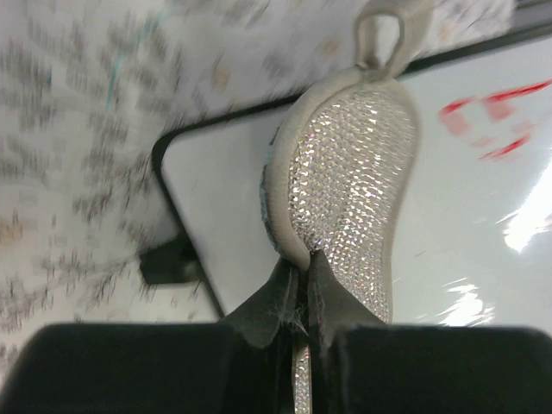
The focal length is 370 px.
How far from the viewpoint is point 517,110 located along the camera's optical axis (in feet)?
0.486

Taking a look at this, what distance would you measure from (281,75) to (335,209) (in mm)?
135

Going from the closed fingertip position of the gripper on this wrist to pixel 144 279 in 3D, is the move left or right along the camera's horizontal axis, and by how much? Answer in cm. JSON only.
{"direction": "left", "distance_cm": 7.8}

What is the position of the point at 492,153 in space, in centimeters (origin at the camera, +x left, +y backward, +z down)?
(-9.5, -15.6, -2.4)

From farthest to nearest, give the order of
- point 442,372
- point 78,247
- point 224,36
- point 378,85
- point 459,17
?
point 459,17 > point 224,36 > point 78,247 > point 378,85 > point 442,372

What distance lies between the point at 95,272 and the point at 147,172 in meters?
0.056

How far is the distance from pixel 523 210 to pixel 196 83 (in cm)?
17.9

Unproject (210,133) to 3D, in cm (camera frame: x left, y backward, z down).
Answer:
(2.9, -17.1, -3.3)

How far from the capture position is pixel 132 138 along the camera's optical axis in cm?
19.5

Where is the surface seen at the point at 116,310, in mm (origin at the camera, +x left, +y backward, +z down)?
(84, -203, 55)

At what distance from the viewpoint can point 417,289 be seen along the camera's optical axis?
0.615 feet

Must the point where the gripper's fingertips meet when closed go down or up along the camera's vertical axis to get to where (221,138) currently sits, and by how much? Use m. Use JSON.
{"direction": "up", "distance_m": 0.051}

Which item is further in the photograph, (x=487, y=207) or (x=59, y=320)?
(x=59, y=320)

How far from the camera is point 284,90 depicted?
0.242 m

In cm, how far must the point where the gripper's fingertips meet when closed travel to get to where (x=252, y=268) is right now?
5.4

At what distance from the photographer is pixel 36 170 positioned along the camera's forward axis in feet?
0.571

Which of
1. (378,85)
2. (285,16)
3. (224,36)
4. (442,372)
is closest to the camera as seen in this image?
(442,372)

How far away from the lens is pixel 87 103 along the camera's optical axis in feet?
0.594

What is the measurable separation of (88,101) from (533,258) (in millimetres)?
227

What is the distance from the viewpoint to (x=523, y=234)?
16.8 centimetres

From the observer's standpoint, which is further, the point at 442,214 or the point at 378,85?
the point at 442,214

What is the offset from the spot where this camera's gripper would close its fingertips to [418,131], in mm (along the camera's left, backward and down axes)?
(-47, 0, -51)

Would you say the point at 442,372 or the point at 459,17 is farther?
the point at 459,17

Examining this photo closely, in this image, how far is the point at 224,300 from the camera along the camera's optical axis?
20.7cm

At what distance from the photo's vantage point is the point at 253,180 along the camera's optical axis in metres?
0.176

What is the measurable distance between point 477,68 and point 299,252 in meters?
0.104
